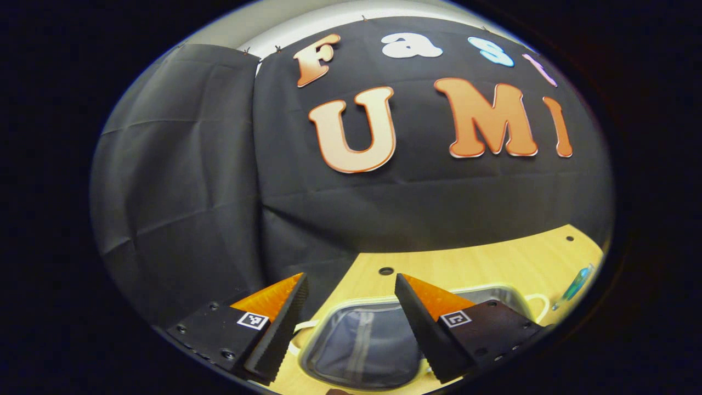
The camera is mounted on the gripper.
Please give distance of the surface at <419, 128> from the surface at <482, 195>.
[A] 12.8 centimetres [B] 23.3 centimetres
B
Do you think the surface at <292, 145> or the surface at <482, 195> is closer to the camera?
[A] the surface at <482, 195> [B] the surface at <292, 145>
A
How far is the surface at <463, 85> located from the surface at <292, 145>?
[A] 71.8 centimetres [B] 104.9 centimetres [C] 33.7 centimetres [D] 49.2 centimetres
D
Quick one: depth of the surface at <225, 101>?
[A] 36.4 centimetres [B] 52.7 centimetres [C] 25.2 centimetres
A
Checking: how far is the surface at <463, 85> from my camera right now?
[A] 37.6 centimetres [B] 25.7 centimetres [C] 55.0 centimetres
B
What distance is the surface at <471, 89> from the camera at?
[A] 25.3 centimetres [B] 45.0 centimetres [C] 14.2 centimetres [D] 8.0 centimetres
A
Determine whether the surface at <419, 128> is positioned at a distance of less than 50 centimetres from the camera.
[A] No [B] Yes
B
